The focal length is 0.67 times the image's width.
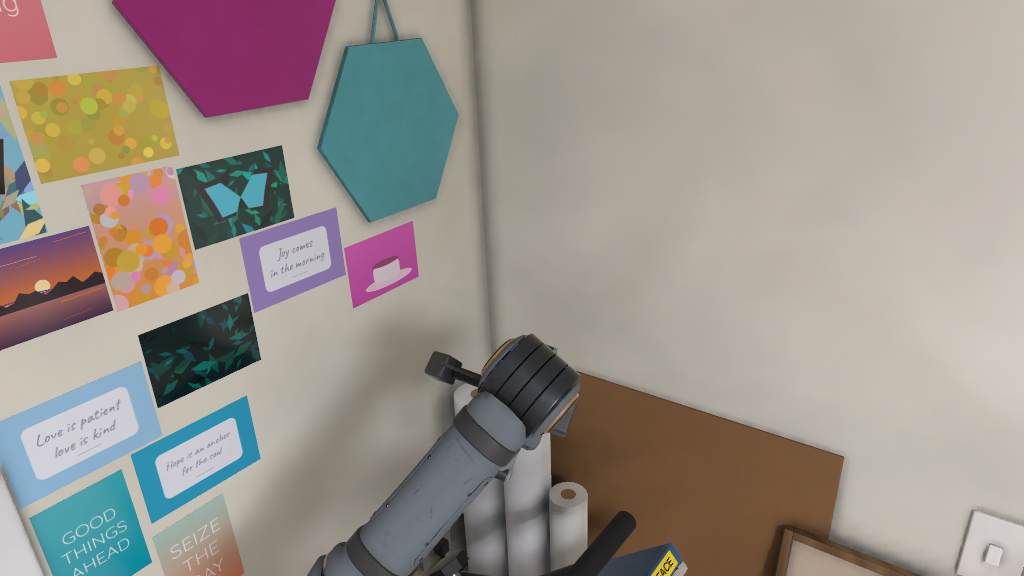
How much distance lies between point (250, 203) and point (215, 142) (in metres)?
0.091

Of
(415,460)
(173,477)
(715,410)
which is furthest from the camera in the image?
(415,460)

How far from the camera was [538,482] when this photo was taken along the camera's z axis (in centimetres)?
125.9

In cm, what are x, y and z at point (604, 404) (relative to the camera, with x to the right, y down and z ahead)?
(17.2, 21.7, 128.7)

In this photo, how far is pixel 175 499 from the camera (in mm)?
911

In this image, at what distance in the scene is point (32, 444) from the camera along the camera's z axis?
75.5 centimetres

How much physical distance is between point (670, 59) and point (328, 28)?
1.584ft

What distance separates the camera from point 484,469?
53.1 centimetres

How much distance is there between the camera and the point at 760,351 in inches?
42.06

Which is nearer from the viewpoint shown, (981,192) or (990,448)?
(981,192)

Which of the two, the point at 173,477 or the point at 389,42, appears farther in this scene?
the point at 389,42

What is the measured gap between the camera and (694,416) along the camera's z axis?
1177 mm

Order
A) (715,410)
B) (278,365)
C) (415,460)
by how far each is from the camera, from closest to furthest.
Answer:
(278,365)
(715,410)
(415,460)

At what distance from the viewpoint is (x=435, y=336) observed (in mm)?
1276

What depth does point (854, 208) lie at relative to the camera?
0.916 metres

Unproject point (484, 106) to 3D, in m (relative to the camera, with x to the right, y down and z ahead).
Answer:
(-0.049, -0.321, 1.224)

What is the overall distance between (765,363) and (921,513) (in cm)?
29.9

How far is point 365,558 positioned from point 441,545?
0.903 m

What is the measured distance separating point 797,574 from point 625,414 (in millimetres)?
375

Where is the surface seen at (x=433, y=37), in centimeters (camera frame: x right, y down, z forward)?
(-12.6, -40.3, 111.4)

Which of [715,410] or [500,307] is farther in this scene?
[500,307]

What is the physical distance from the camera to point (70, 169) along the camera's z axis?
72.9 centimetres

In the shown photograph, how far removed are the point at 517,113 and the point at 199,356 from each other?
0.638 meters
